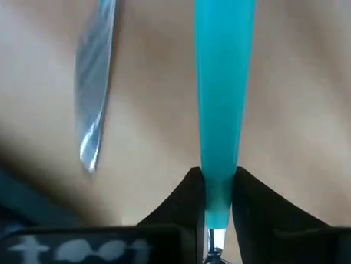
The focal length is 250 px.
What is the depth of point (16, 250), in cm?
3.5
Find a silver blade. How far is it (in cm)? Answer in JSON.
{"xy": [94, 80], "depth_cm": 13.2}
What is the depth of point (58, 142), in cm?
15.7
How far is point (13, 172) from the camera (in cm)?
17.5
